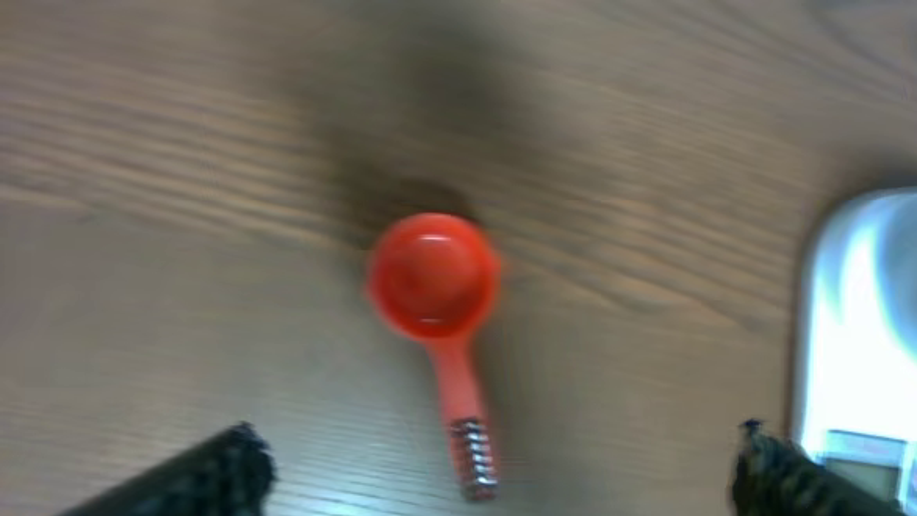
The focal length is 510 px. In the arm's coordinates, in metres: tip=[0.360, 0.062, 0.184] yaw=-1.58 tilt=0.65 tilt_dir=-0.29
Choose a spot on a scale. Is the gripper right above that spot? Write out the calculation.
Scale: pixel (899, 360)
Where the gripper would land: (430, 399)
Gap right in the image ≈ 0.271 m
Gap up in the image ≈ 0.023 m
Image right, in the arm's axes = (cos(yaw), sin(yaw)) = (cos(-1.58), sin(-1.58)) = (-0.009, -1.000)
Image up, in the arm's axes = (-sin(yaw), cos(yaw)) = (1.000, -0.009)
Move = gap right × image right + gap up × image up = 0.271 × (-0.009, -1.000) + 0.023 × (1.000, -0.009) = (0.021, -0.271) m
New position = tip + move = (0.360, 0.062) + (0.021, -0.271) = (0.381, -0.209) m
Length of the move = √(0.021² + (-0.271)²) = 0.272 m
Lined up (within 0.02 m)? 0.272 ≥ 0.02, so no
